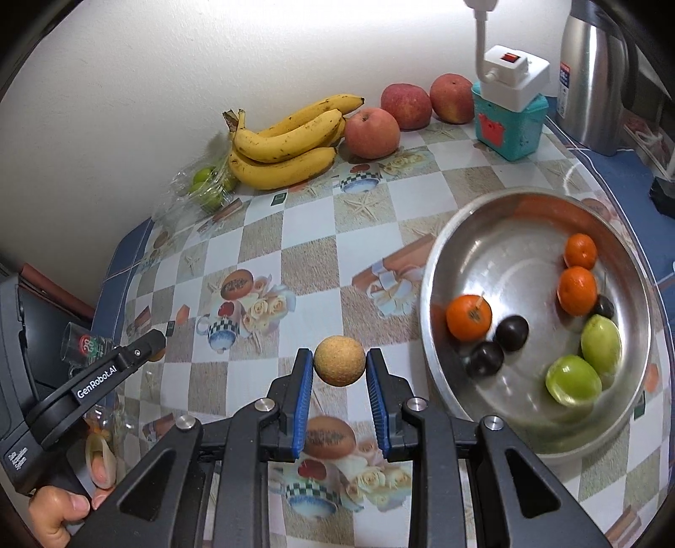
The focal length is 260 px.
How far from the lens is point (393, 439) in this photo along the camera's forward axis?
2.70 inches

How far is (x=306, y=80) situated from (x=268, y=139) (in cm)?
13.7

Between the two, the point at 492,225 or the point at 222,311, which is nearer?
the point at 492,225

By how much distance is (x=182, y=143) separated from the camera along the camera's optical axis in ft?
1.283

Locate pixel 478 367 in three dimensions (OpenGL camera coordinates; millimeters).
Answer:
(103, -56, -162)

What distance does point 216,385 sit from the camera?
0.250 m

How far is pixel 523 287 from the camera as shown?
18.3cm

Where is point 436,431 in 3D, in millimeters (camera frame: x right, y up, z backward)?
(30, -43, -65)

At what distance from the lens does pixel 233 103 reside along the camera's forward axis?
337mm

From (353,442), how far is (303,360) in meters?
0.122

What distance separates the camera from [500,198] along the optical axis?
0.189 meters

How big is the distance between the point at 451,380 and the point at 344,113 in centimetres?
35.0

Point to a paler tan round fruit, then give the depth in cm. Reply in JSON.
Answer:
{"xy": [340, 367], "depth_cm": 11.5}

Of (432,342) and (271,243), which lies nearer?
(432,342)

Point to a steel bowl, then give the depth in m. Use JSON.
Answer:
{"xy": [435, 270], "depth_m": 0.187}

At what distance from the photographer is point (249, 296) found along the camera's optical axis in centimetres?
28.4

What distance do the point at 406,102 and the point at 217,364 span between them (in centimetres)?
40.7

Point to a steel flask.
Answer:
[595, 76]

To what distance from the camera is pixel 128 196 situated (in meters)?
0.470

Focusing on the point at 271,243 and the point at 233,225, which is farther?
the point at 233,225

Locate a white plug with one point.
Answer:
(517, 86)
